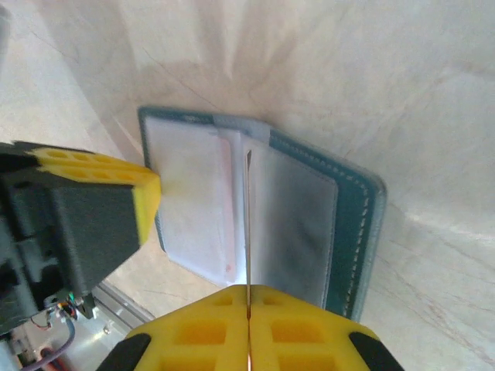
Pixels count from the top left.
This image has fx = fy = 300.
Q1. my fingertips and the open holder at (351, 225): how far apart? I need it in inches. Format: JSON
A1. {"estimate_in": 2.0}

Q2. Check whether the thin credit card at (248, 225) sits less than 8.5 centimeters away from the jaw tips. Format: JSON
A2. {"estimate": true}

